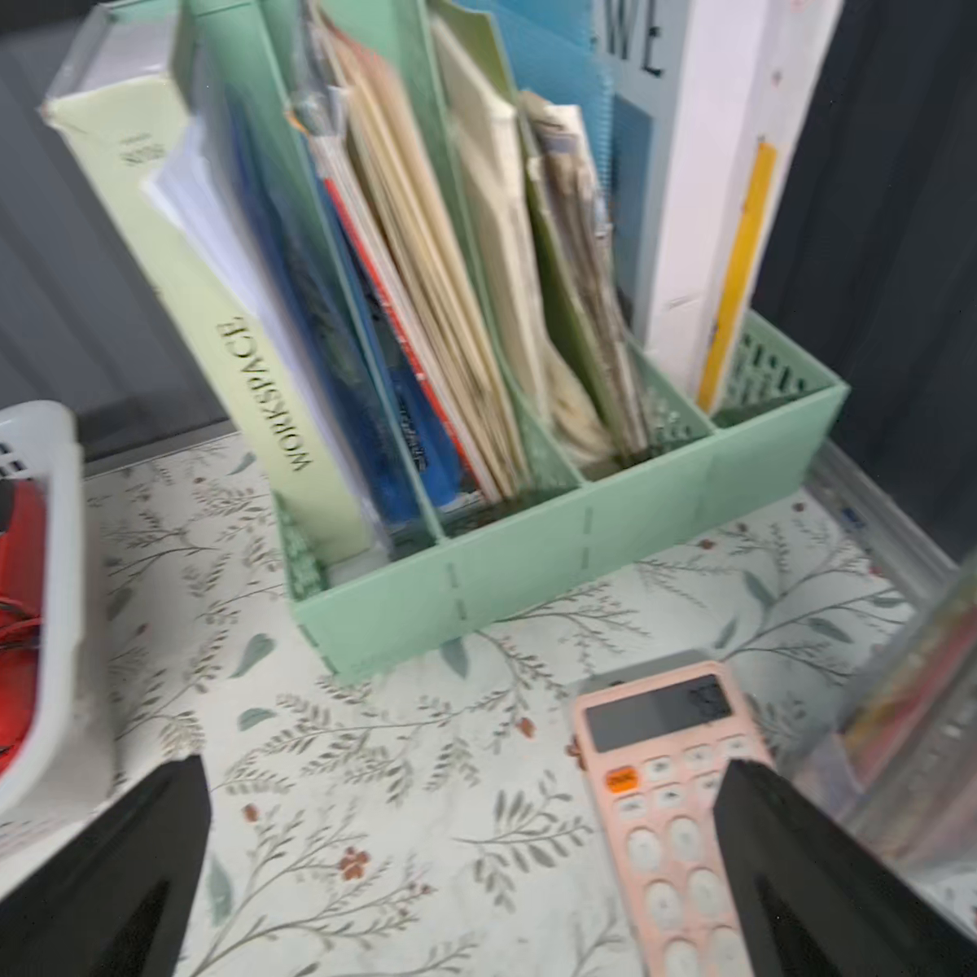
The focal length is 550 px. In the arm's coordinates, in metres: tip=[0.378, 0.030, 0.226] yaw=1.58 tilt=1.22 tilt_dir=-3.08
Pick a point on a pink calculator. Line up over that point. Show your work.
Pink calculator: pixel (662, 727)
Going straight down, the gripper lands at: (538, 942)
Gap right in the picture ≈ 0.073 m
Gap up in the picture ≈ 0.083 m
Picture right, in the arm's axes = (cos(yaw), sin(yaw)) = (cos(1.58), sin(1.58)) = (-0.009, 1.000)
Picture up, in the arm's axes = (-sin(yaw), cos(yaw)) = (-1.000, -0.009)
Move = gap right × picture right + gap up × picture up = 0.073 × (-0.009, 1.000) + 0.083 × (-1.000, -0.009) = (-0.084, 0.072) m
New position = tip + move = (0.378, 0.030) + (-0.084, 0.072) = (0.294, 0.102) m
Length of the move = √((-0.084)² + 0.072²) = 0.111 m
Lined up already (within 0.02 m)? 0.111 ≥ 0.02, so no
